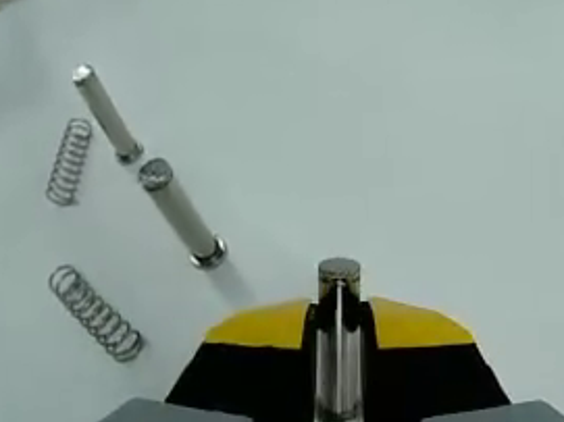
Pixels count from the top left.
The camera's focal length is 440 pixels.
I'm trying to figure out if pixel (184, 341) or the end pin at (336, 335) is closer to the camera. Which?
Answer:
end pin at (336, 335)
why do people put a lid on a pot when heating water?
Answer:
it keeps the heat in so the water boils faster.
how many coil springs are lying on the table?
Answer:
two springs
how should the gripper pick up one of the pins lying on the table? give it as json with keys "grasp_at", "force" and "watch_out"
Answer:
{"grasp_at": "middle of the shaft, with the fingers closing across it", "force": "gentle but firm", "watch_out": "it's round, so it could roll or slip"}
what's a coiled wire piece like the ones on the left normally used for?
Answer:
pushing parts back or absorbing force
